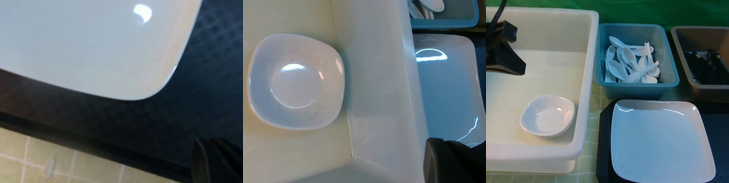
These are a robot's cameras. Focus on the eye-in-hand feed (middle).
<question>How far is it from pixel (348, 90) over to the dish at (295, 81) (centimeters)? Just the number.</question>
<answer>8.0</answer>
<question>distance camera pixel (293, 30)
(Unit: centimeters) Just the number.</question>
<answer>33.6</answer>
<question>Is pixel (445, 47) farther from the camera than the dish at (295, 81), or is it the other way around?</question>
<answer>pixel (445, 47)</answer>
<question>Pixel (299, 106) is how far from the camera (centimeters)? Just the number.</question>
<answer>32.2</answer>
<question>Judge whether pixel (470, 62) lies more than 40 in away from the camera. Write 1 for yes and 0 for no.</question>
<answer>0</answer>
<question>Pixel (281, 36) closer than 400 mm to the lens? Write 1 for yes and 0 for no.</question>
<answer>1</answer>
